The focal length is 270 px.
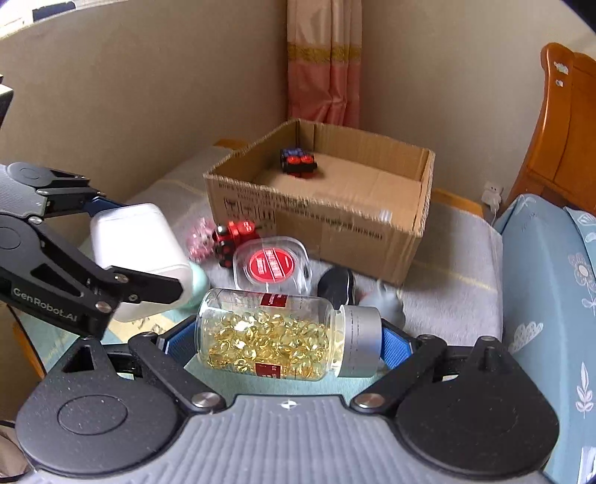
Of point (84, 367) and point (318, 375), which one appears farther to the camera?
point (318, 375)

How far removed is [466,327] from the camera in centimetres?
25.1

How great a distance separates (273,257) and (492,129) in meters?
1.077

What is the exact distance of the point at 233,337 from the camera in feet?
0.380

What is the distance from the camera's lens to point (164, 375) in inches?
2.56

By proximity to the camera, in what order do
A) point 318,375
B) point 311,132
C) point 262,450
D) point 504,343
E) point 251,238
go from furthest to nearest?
point 504,343, point 311,132, point 251,238, point 318,375, point 262,450

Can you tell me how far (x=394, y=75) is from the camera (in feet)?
2.800

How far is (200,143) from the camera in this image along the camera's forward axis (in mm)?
609

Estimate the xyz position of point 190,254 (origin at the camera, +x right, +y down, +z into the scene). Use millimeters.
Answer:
(-121, -2, 328)

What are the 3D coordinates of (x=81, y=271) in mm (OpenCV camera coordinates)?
(-100, 8, 108)

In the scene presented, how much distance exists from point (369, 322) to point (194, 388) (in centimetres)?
8.1

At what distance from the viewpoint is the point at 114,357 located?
7.8cm

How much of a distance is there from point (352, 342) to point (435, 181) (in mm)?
1191

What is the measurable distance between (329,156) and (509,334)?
0.638 metres

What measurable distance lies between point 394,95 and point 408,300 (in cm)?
97.2

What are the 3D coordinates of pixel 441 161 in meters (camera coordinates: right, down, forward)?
(0.643, -0.395, 0.993)

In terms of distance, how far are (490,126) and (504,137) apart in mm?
74

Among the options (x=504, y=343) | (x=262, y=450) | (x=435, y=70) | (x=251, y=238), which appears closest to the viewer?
(x=262, y=450)

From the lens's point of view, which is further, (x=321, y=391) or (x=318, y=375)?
(x=321, y=391)

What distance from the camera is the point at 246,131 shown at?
2.494ft

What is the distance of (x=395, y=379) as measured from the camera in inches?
2.54

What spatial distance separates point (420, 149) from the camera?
0.395m

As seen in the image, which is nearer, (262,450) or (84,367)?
(262,450)
